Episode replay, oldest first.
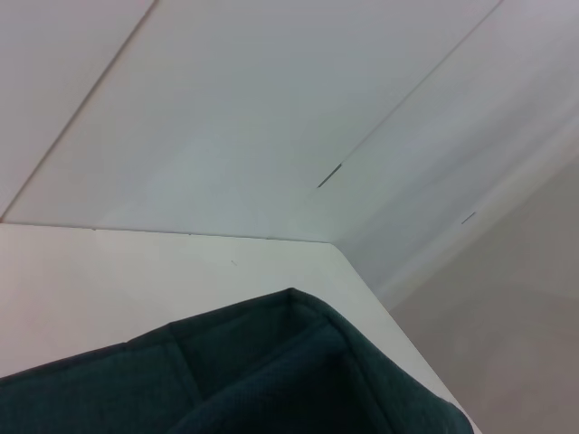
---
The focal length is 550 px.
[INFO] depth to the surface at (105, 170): 45 centimeters
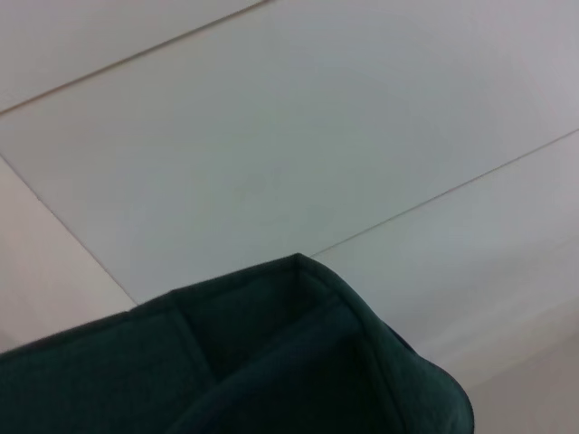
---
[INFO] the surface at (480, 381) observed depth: 162 centimeters
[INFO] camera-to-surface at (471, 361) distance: 139 centimeters
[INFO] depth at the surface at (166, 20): 40 centimeters
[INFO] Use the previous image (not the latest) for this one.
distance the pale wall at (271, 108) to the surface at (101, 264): 21 centimeters
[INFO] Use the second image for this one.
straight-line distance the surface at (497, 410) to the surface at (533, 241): 86 centimeters
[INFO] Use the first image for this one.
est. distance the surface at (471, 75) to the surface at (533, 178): 76 centimeters
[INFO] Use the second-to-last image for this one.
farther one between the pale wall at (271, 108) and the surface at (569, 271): the surface at (569, 271)
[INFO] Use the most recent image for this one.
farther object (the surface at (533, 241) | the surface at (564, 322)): the surface at (564, 322)
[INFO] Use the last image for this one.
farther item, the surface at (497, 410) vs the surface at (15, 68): the surface at (497, 410)
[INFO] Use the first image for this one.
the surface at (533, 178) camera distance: 135 centimeters
